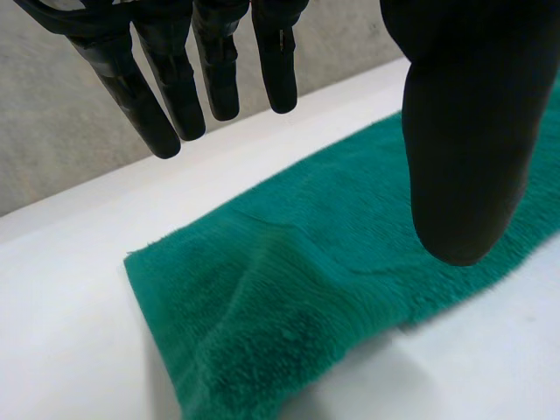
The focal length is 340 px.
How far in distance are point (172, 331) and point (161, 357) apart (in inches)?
0.66

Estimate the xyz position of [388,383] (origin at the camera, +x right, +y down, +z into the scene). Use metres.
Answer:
(0.043, 0.068, 0.136)

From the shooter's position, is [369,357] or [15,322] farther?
[15,322]

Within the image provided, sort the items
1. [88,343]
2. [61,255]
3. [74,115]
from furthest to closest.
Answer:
[74,115] → [61,255] → [88,343]

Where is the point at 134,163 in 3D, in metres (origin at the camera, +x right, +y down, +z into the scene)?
(-0.240, -0.082, 0.562)

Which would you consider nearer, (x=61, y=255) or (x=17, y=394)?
(x=17, y=394)

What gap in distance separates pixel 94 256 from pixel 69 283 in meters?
0.035

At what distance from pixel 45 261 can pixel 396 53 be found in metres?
0.628

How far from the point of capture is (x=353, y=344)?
0.154 meters

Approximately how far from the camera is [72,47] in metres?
0.489

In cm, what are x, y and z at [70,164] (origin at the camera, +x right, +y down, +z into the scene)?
(-34.0, -7.9, 55.0)

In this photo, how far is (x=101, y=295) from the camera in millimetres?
253

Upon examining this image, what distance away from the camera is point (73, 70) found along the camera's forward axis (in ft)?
1.643

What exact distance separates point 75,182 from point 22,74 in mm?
169

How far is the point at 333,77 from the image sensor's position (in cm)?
59.6

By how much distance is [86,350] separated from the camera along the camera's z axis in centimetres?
20.7

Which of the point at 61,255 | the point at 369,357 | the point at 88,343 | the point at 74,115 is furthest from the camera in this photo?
the point at 74,115

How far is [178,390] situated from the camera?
0.164 meters

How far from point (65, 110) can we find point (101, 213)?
22.4 centimetres

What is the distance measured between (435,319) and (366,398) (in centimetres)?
4.7

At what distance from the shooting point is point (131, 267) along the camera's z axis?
0.267m

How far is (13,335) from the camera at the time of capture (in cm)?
24.2

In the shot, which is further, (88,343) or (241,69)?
(241,69)
